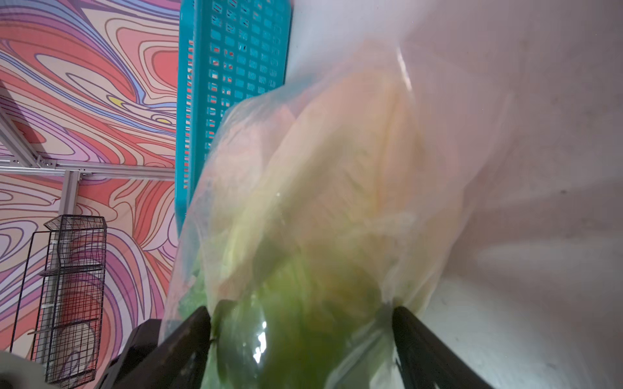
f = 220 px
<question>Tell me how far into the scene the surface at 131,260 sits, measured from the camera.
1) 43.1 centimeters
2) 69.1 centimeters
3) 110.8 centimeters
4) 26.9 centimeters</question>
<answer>2)</answer>
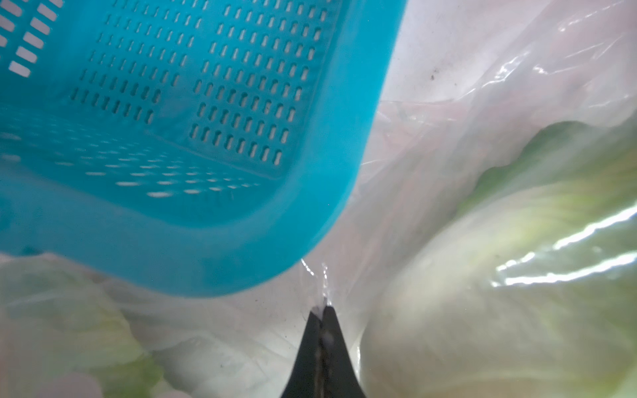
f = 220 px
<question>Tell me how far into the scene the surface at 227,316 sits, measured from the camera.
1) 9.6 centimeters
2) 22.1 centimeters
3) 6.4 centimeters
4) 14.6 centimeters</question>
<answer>4)</answer>
